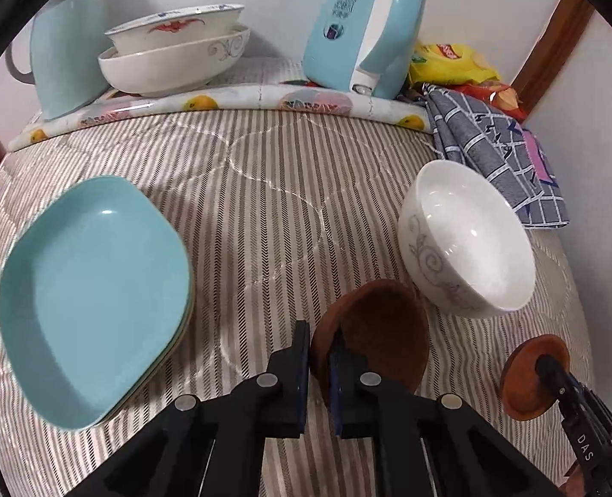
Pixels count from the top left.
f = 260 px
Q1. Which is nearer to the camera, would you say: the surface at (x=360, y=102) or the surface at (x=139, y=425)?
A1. That would be the surface at (x=139, y=425).

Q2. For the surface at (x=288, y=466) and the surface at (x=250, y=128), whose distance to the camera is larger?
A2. The surface at (x=250, y=128) sits farther back.

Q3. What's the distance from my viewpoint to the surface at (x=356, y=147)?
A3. It's about 255 mm away.

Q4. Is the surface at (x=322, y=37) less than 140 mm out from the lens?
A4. No

